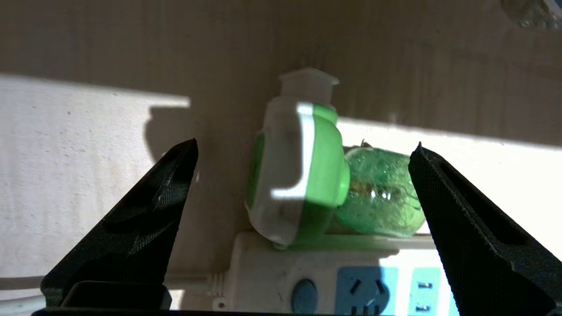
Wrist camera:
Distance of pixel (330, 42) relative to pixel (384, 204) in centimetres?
9.6
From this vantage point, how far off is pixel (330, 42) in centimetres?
16.4
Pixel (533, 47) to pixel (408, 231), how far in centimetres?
15.9
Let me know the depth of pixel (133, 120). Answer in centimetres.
14.6
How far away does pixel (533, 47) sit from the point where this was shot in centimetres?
19.1
